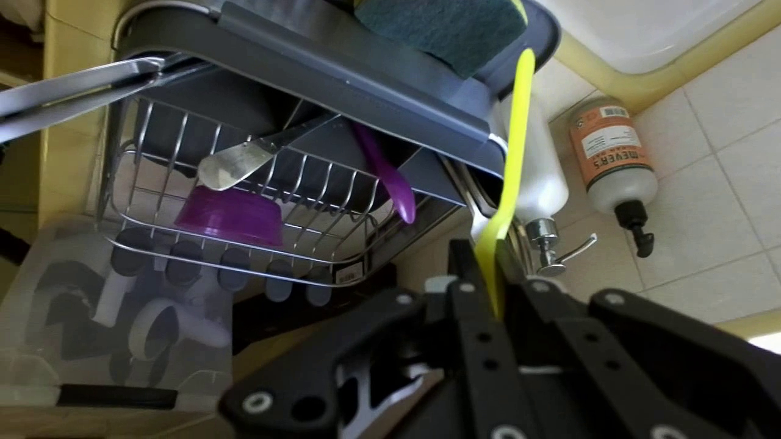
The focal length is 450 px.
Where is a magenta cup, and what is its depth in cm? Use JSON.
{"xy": [232, 215], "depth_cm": 47.0}
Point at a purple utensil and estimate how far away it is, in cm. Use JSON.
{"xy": [392, 178], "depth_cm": 34.9}
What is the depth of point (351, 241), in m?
0.673
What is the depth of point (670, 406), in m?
0.075
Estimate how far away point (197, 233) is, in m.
0.547
